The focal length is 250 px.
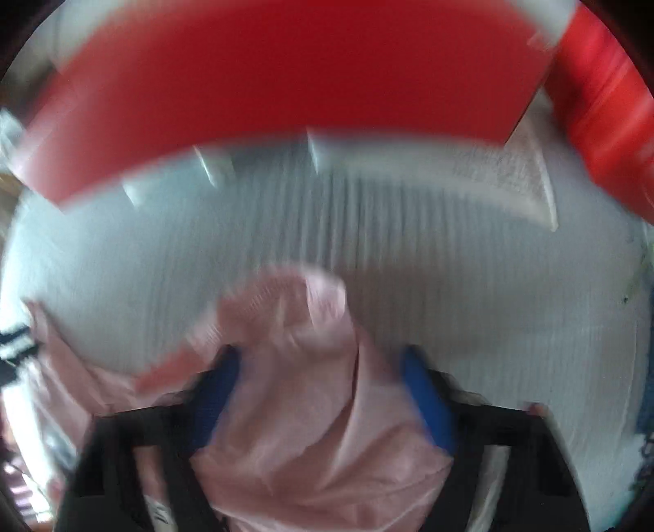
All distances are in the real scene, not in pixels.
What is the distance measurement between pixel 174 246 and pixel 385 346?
160 millimetres

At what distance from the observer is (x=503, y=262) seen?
0.14m

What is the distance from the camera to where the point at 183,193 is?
16.8 cm

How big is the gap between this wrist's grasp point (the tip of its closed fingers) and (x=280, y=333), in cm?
3.4

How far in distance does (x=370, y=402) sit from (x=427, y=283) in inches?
3.12

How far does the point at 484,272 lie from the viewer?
144 mm

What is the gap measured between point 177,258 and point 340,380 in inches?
5.46

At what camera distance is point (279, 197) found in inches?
6.48

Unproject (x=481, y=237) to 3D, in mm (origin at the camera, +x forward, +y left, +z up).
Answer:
(149, -109, 27)

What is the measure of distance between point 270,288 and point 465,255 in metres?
0.13

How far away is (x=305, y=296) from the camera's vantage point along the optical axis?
0.496 ft

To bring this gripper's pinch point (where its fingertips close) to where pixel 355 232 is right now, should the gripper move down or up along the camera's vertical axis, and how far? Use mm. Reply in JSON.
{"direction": "up", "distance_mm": 65}

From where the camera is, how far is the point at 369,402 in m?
0.13

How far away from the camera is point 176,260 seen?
0.16 m

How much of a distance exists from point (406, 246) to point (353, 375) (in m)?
0.09

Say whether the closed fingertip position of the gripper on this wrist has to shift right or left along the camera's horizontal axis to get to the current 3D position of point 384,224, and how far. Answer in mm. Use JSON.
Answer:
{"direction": "right", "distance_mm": 37}

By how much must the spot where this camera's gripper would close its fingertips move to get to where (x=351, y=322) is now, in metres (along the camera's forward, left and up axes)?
(0.017, -0.015, 0.010)

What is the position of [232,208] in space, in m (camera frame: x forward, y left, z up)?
(0.165, 0.065, 0.048)

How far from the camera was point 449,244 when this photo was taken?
150mm

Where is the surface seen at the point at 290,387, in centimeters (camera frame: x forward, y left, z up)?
(13.9, 2.0, -6.6)

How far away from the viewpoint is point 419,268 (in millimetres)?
149

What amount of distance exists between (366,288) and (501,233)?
0.363 feet
